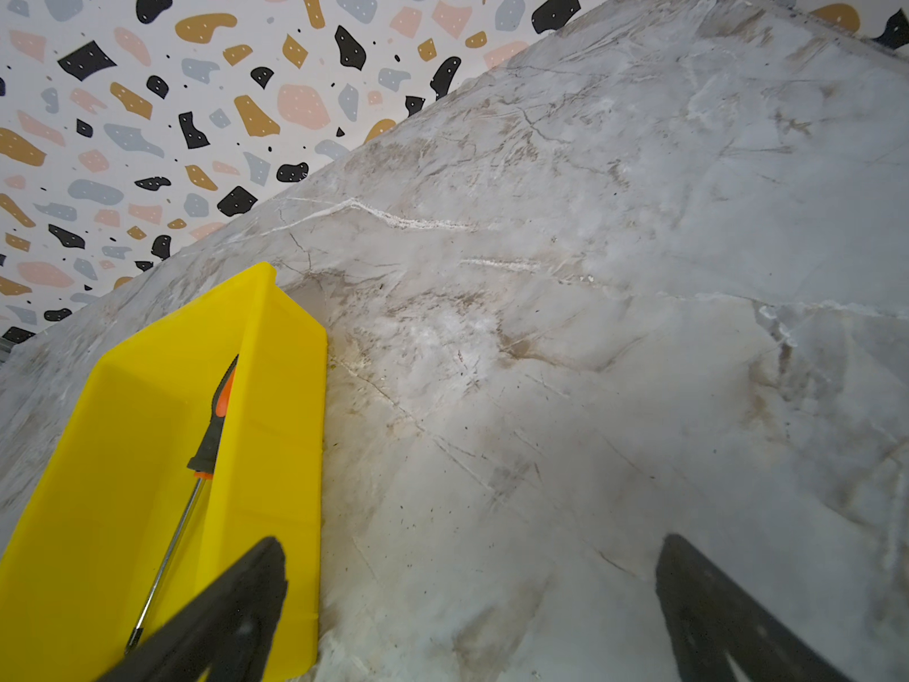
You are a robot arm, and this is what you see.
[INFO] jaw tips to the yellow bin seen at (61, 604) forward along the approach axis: 8 cm
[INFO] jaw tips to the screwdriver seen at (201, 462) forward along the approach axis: 15 cm
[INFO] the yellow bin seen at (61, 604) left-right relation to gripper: Left
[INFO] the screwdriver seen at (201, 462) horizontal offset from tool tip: 19 cm to the left
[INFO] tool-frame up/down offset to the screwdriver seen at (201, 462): 11 cm down
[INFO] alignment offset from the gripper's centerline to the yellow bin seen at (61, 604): 25 cm to the left; 16 cm down
